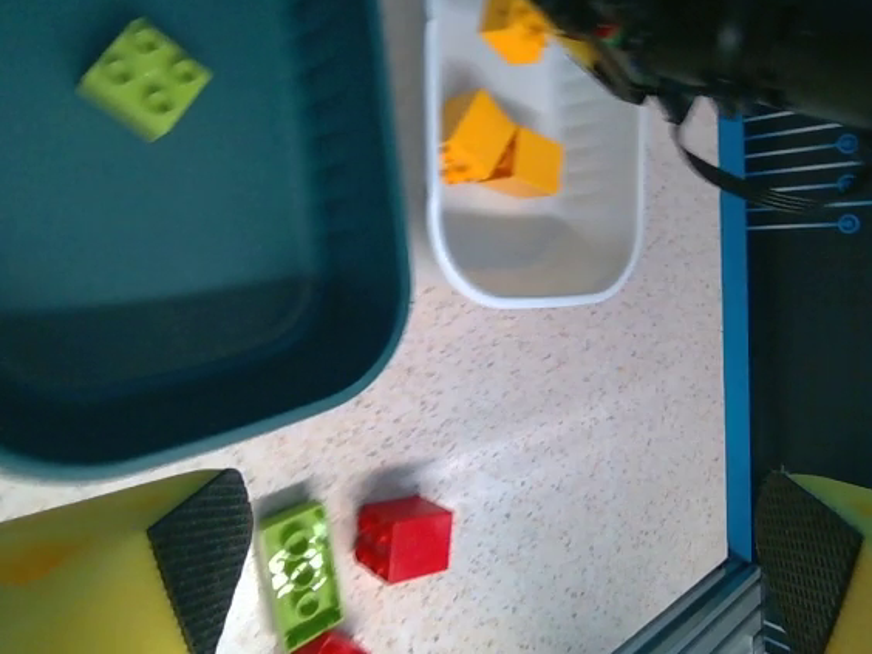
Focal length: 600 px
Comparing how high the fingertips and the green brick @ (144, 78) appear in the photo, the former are lower.
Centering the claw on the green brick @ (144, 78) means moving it 0.139 m left and 0.039 m up.
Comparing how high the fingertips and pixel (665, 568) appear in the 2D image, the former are higher.
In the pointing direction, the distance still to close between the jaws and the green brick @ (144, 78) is 0.170 m.
